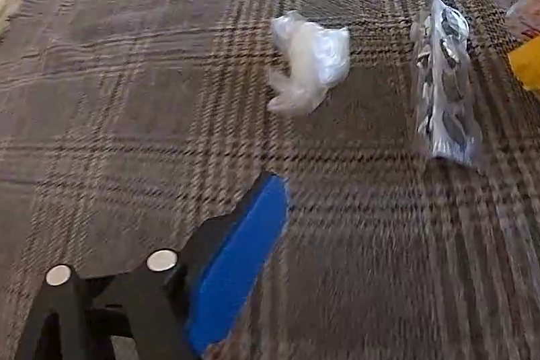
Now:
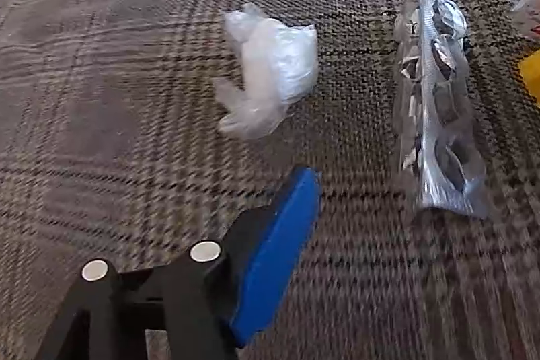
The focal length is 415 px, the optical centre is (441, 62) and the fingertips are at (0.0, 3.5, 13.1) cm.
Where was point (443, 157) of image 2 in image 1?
[449, 123]
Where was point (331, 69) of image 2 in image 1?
[359, 65]
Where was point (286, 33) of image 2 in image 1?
[324, 33]
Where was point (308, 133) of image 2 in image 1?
[341, 112]
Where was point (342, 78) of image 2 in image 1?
[368, 71]
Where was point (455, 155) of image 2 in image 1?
[459, 122]
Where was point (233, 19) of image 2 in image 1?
[279, 23]
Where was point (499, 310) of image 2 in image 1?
[493, 246]
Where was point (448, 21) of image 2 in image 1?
[454, 26]
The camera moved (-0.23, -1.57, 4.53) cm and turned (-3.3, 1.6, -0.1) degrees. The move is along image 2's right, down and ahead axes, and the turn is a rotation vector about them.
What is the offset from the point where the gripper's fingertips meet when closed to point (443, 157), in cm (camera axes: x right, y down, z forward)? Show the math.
Same point in image 1: (449, 123)
Lens distortion: small
With the camera's turn undone = (449, 123) rotated by (3.3, -1.6, 0.1) degrees = (437, 99)
Parallax in y = 99 - 157 = -58 px
Pixels from centre = 99 - 62 = 37 px
Depth = (focal length * move down - pixels from centre * move ahead) / parallax = (415 * (-1.57) - 37 * 4.53) / (-58) = (-651.55 - 167.61) / (-58) = -819.16 / (-58) = 14.1 cm
Right of the camera = (x - centre x) * depth / focal length = (443 - 441) * 14.1 / 415 = 0.1 cm
Down from the camera = (y - centre y) * depth / focal length = (157 - 62) * 14.1 / 415 = 3.2 cm
Offset = (right, down, depth) - fingertips = (0.1, 3.2, 14.1) - (0.0, 3.5, 13.1) = (0.1, -0.3, 1.0) cm
Would the fingertips close on that exact spot? maybe
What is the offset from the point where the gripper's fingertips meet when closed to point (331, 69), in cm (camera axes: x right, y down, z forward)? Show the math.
Same point in image 1: (359, 65)
Lens distortion: small
With the camera's turn undone = (359, 65) rotated by (3.3, -1.6, 0.1) degrees = (347, 41)
Parallax in y = 41 - 69 = -28 px
Pixels from centre = 41 - 62 = -21 px
Depth = (focal length * move down - pixels from centre * move ahead) / parallax = (415 * (-1.57) - (-21) * 4.53) / (-28) = (-651.55 - (-95.13)) / (-28) = -556.42 / (-28) = 19.9 cm
Right of the camera = (x - centre x) * depth / focal length = (331 - 441) * 19.9 / 415 = -5.3 cm
Down from the camera = (y - centre y) * depth / focal length = (69 - 62) * 19.9 / 415 = 0.3 cm
Offset = (right, down, depth) - fingertips = (-5.3, 0.3, 19.9) - (0.0, 3.5, 13.1) = (-5.3, -3.2, 6.8) cm
Would the fingertips close on that exact spot? no
